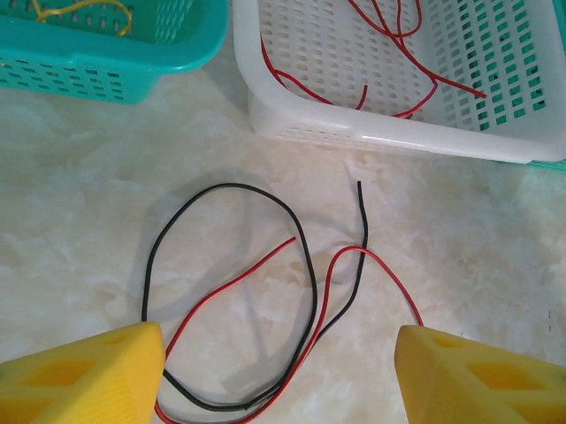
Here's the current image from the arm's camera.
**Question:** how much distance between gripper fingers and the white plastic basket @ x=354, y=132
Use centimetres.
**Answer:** 12.5

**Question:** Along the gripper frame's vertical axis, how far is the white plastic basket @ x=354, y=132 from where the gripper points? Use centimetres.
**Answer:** up 3.0

